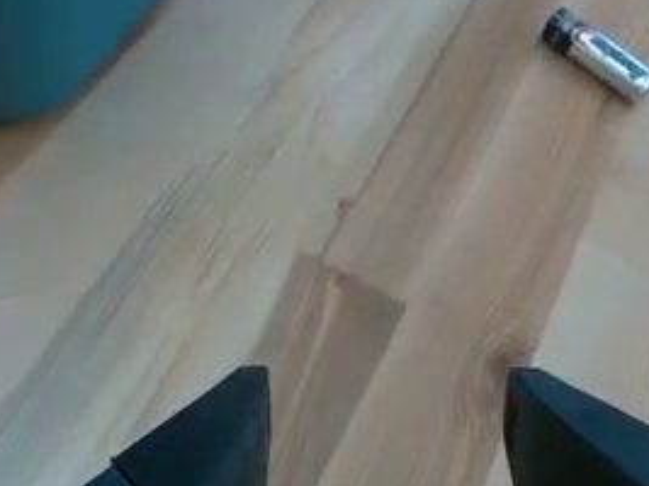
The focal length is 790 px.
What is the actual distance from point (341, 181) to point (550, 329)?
8.6cm

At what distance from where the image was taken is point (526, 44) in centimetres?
32.7

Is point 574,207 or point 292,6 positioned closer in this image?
point 574,207

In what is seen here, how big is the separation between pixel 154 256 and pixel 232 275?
2.5 centimetres

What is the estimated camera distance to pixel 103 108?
0.272m

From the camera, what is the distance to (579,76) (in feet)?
1.059

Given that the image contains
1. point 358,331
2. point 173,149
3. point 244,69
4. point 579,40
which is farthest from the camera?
point 579,40

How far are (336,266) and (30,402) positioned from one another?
10.2 cm

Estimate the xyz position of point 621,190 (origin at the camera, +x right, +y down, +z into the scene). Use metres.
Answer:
(0.111, -0.019, 0.295)

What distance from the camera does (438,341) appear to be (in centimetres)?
24.9

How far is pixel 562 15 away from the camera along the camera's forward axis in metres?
0.324

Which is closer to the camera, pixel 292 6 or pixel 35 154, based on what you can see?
pixel 35 154

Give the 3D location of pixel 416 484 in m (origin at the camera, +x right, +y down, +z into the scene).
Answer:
(0.026, 0.070, 0.224)

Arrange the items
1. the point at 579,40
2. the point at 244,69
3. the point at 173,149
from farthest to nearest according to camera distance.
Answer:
the point at 579,40 > the point at 244,69 > the point at 173,149

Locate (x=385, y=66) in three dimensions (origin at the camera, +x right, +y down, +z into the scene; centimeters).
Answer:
(2.3, -6.7, 30.6)

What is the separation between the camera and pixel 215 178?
0.873ft

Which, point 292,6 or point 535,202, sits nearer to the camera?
point 535,202

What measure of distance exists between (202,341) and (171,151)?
2.77 inches

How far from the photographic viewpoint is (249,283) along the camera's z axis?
0.248 m

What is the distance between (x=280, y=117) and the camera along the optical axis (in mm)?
284

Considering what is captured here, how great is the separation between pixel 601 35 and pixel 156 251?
0.200 metres

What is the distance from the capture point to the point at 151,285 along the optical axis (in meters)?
0.242

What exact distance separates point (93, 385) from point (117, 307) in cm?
2.5
